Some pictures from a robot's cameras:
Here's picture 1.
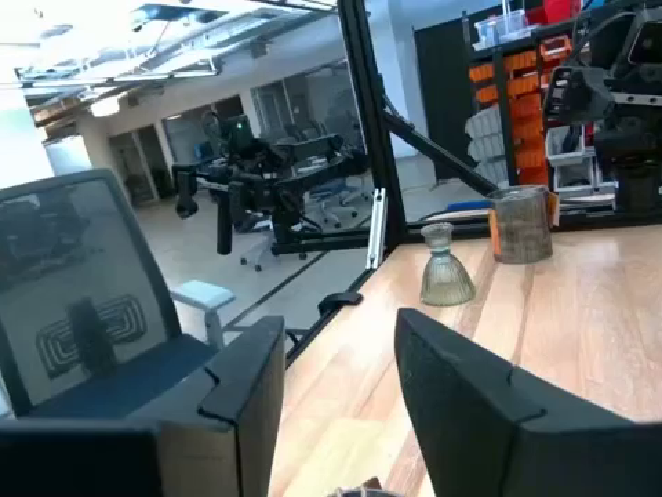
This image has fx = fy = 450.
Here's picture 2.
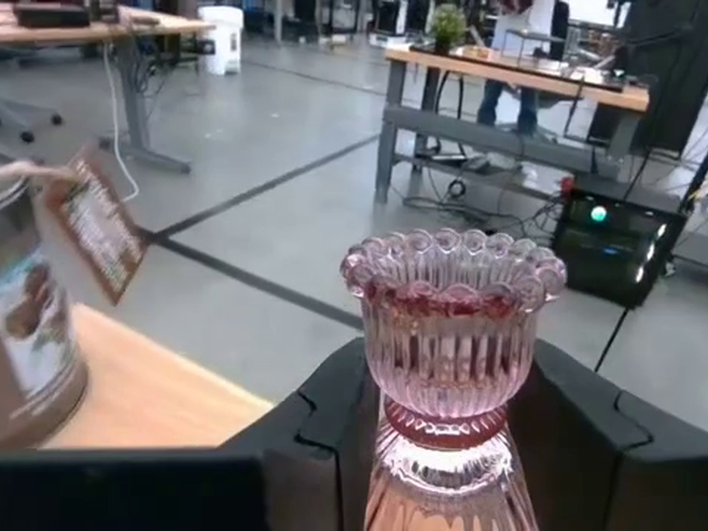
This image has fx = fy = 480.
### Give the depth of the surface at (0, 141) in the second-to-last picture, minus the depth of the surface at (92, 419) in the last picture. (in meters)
4.0 m

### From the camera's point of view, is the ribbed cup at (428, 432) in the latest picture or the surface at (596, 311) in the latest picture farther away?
The surface at (596, 311) in the latest picture

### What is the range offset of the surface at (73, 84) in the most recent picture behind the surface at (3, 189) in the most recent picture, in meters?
4.1 m

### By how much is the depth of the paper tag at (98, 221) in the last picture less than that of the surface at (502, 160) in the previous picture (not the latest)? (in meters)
2.9 m

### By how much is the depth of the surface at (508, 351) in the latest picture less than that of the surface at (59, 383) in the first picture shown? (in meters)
1.1 m

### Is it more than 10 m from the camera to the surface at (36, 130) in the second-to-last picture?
Nope

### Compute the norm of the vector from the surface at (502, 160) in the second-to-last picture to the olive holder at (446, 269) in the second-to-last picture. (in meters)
2.7 m

